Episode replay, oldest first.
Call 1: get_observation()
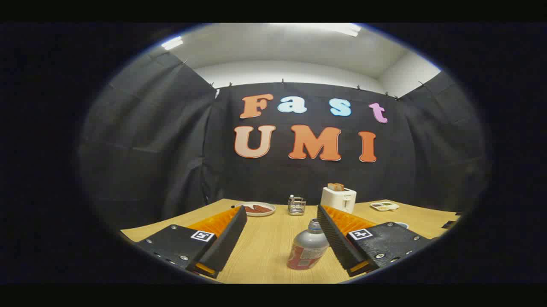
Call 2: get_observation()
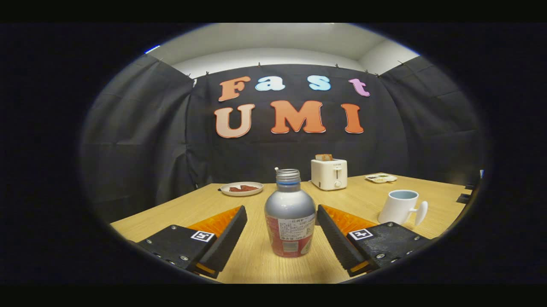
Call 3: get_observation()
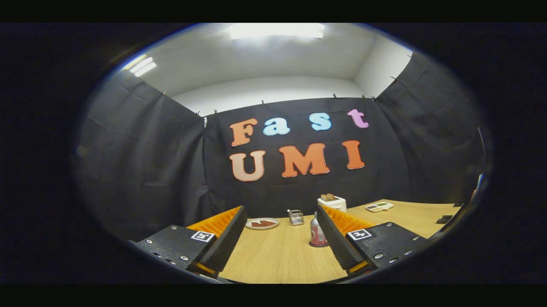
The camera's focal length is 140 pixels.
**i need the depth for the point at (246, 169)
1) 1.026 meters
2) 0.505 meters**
1

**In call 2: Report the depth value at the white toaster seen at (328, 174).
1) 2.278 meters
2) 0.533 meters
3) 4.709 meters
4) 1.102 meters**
2

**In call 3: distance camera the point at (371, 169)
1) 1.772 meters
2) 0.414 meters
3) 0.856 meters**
3

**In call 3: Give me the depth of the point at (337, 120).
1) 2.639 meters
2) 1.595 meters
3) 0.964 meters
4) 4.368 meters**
3

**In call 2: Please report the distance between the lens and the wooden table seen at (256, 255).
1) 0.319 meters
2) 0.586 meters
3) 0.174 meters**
3

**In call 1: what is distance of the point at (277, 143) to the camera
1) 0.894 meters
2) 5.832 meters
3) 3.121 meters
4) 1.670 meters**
1

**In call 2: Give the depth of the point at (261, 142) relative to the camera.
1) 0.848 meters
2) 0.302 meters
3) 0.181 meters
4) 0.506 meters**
1

